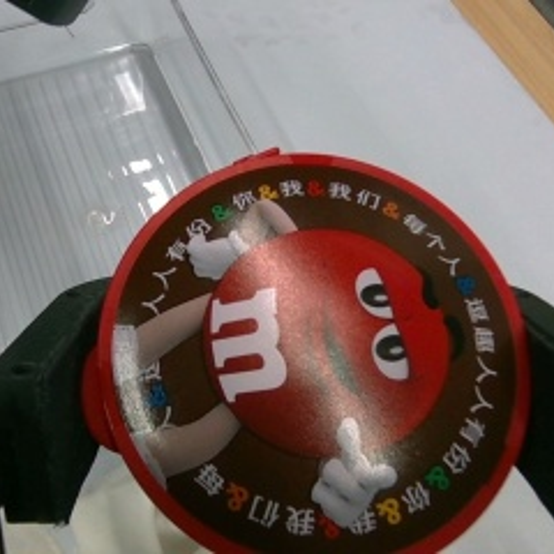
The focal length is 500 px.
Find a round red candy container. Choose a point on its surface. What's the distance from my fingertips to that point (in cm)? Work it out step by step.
Where the fingertips would meet: pixel (288, 305), depth: about 11.2 cm
Round red candy container: pixel (315, 356), depth: about 7.9 cm
Ahead = object depth - fingertip depth = 7.9 - 11.2 = -3.3 cm
Right of the fingertips: about 0.2 cm
Down from the fingertips: about 0.6 cm
Straight-line distance = sqrt(ahead^2 + right^2 + down^2) = sqrt((-3.3)^2 + 0.2^2 + 0.6^2) = 3.4 cm
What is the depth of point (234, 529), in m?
0.072
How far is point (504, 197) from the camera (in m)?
0.337
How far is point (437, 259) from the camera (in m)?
0.084
